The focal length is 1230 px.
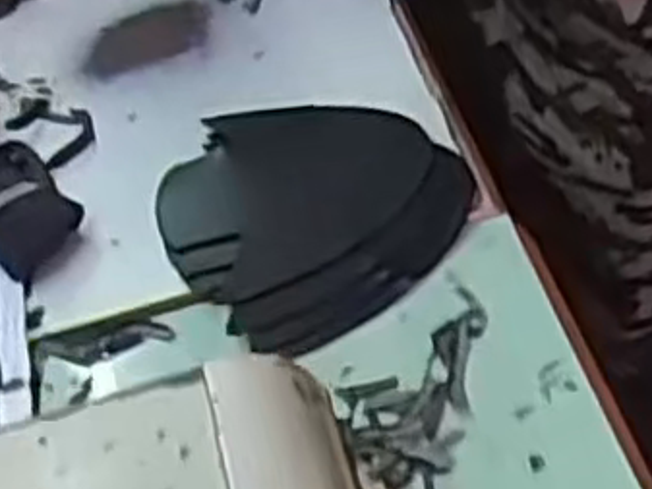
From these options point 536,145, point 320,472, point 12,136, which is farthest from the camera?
point 536,145

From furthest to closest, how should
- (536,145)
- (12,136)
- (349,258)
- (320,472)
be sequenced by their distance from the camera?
(536,145) → (12,136) → (349,258) → (320,472)

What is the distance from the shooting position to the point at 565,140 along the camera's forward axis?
0.96 meters

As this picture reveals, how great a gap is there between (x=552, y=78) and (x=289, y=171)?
265 millimetres

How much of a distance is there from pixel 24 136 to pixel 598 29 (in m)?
0.41

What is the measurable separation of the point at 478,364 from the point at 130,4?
451 millimetres

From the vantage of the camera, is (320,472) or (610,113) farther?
(610,113)

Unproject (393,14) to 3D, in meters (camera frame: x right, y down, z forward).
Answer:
(0.049, -0.161, 0.887)

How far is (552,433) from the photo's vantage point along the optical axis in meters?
0.62

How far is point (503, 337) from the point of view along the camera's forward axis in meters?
0.67

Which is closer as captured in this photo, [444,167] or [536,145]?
[444,167]

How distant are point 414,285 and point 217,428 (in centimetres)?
25.2

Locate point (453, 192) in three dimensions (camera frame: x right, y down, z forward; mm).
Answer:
(78, -31, 748)

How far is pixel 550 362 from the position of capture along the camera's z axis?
652mm

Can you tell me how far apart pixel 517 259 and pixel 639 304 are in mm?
372

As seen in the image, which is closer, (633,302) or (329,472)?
(329,472)

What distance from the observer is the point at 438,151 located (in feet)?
2.57

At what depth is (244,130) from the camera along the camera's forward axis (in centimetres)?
82.7

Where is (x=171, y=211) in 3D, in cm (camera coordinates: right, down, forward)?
(-9.5, -1.9, 76.7)

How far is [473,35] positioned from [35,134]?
13.80 inches

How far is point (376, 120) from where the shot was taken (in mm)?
809

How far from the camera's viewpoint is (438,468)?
61.6cm

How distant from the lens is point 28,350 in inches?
28.41
